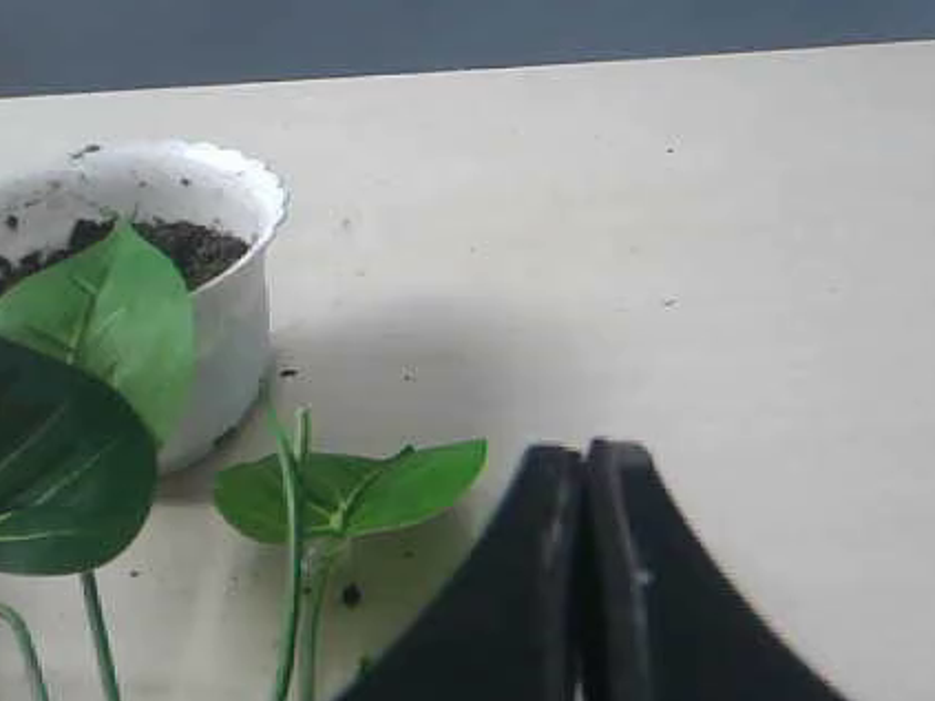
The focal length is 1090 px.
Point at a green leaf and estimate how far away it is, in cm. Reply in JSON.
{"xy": [23, 465], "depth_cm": 24.6}
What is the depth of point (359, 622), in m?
0.326
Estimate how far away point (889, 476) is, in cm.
36.9
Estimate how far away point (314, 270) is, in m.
0.486
